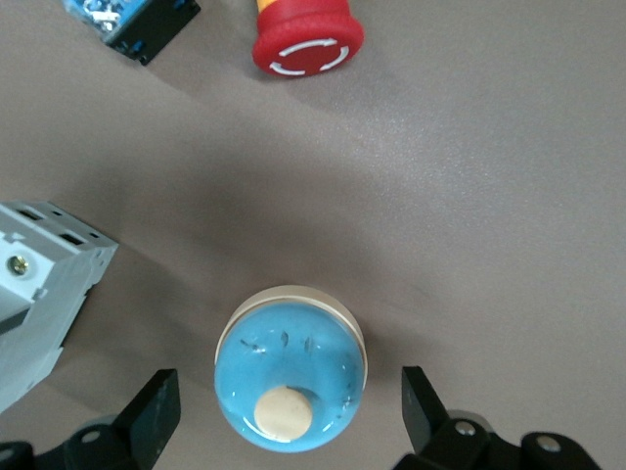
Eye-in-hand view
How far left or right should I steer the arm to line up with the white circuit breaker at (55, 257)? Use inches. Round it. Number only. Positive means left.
3

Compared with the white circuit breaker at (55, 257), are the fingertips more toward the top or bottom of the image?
bottom

